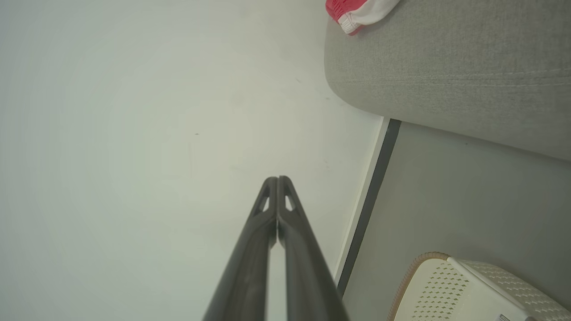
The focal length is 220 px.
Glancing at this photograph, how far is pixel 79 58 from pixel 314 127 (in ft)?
2.010

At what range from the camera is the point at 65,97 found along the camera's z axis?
1.676ft

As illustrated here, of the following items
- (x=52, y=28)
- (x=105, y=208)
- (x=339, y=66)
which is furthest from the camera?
(x=105, y=208)

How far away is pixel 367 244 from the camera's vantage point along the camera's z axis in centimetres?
76.1

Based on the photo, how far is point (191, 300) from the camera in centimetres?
77.3

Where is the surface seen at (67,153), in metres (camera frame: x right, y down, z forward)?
(-0.581, -0.059, 0.552)

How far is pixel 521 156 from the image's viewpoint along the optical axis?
0.376m

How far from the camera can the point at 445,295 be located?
0.455 metres

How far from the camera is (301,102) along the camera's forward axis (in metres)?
0.621

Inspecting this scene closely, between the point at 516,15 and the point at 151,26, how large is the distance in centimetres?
64.4

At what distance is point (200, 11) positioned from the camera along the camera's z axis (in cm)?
50.5

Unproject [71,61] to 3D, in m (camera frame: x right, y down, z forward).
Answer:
(-0.513, -0.274, 0.489)

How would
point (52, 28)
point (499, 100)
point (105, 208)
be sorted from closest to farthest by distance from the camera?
point (499, 100) < point (52, 28) < point (105, 208)

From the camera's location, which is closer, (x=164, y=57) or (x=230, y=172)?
(x=164, y=57)

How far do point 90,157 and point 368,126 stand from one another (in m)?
0.797

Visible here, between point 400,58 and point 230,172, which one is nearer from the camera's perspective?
point 400,58

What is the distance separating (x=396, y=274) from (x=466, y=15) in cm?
64.7

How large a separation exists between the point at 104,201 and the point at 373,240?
84.3 cm

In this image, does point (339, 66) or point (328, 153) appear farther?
point (328, 153)

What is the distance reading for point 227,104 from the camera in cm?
58.7

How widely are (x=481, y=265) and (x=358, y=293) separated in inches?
19.88

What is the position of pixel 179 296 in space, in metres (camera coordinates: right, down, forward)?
(-0.377, 0.428, 0.758)

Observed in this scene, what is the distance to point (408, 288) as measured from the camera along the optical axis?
0.447m
